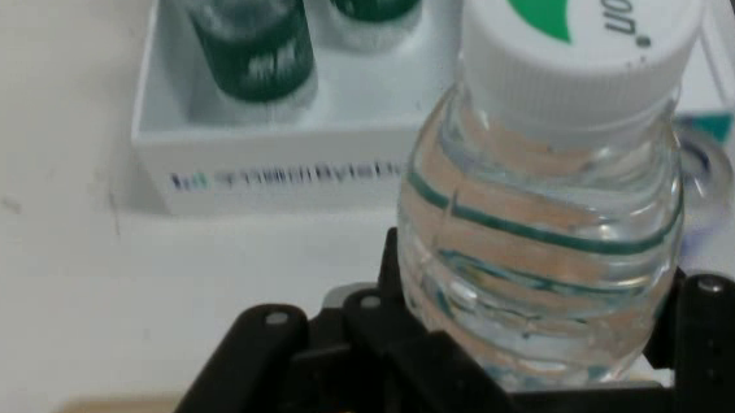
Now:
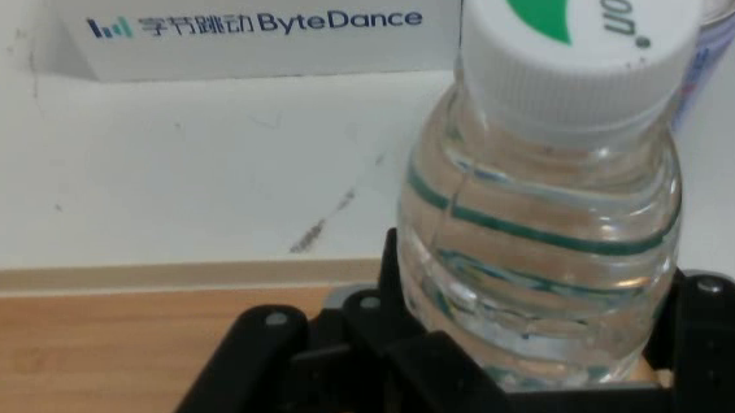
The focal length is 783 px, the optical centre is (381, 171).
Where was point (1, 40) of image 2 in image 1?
[83, 180]
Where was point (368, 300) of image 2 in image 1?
on the gripper
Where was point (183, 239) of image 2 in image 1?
hidden
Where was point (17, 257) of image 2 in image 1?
[113, 384]
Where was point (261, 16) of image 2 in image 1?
[319, 168]
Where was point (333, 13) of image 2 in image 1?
[379, 164]
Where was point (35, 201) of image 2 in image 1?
[125, 332]
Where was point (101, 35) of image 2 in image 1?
[181, 184]
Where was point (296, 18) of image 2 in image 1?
[348, 169]
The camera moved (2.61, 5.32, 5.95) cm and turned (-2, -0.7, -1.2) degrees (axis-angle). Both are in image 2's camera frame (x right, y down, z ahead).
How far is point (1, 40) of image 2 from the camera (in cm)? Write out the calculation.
Same point in image 1: (83, 180)
Lens distortion: small
With the camera's turn undone = (83, 180) rotated by (2, 0.7, 1.2) degrees = (94, 147)
Disparity in y = 147 - 40 = 107 px
Pixels from centre = 147 - 171 = -24 px
Depth = (focal length * move down - pixels from centre * move ahead) / disparity = (783 * 5.32 - (-24) * 5.95) / 107 = (4165.56 - (-142.8)) / 107 = 4308.36 / 107 = 40.3 cm
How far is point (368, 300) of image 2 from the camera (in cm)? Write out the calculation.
Same point in image 1: it moves with the camera, so can't triangulate
Depth: about 14.6 cm
